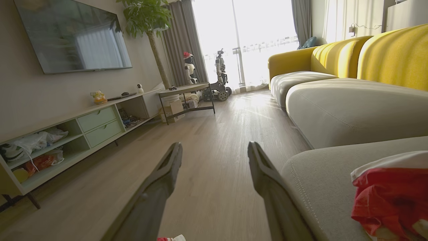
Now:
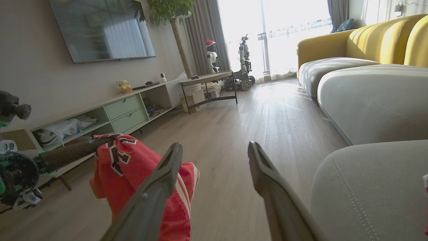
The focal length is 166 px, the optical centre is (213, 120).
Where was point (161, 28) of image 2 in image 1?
[138, 40]
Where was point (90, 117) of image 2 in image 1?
[61, 130]
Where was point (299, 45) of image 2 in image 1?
[270, 60]
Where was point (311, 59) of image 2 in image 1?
[280, 72]
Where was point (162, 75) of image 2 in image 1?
[139, 86]
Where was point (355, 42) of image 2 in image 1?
[318, 58]
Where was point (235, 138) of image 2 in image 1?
[212, 147]
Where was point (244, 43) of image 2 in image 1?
[220, 56]
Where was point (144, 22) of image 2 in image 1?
[120, 33]
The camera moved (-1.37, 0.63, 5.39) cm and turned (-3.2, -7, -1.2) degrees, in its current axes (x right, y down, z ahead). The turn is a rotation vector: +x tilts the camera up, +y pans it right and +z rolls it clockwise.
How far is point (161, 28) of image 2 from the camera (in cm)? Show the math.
Same point in image 1: (138, 40)
Lens distortion: small
Without the rotation = (138, 40) rotated by (3.2, 7, 1.2) degrees = (161, 31)
Parallax in y = 31 − 28 = 3 px, too small to triangulate
Estimated depth ≈ 288.4 cm
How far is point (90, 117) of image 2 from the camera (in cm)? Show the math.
Same point in image 1: (61, 130)
Lens distortion: small
Without the rotation = (61, 130) rotated by (3.2, 7, 1.2) degrees = (95, 118)
Parallax in x = 95 − 90 = 5 px, too small to triangulate
Estimated depth ≈ 145.3 cm
